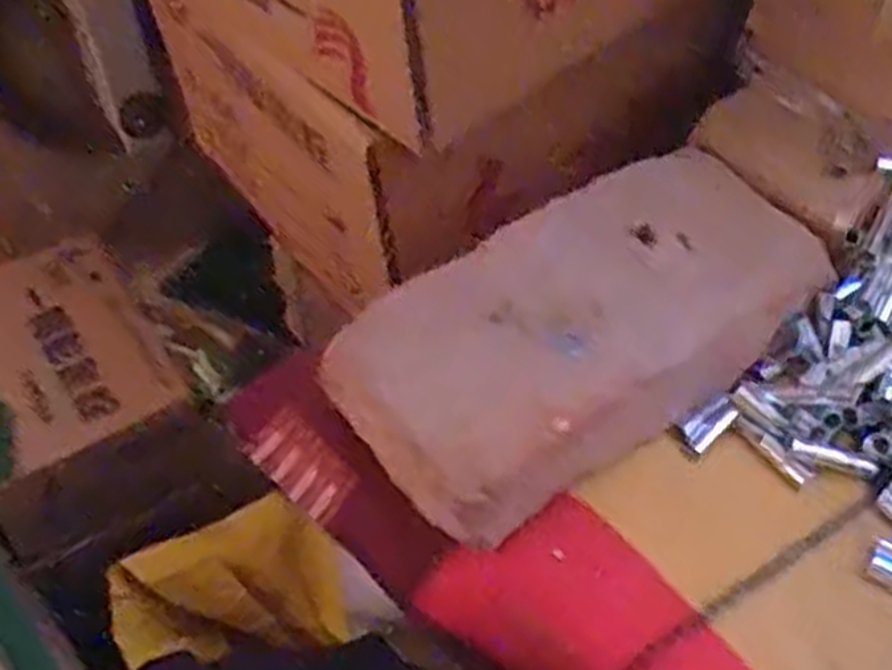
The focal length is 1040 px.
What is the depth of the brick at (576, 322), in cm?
48.1
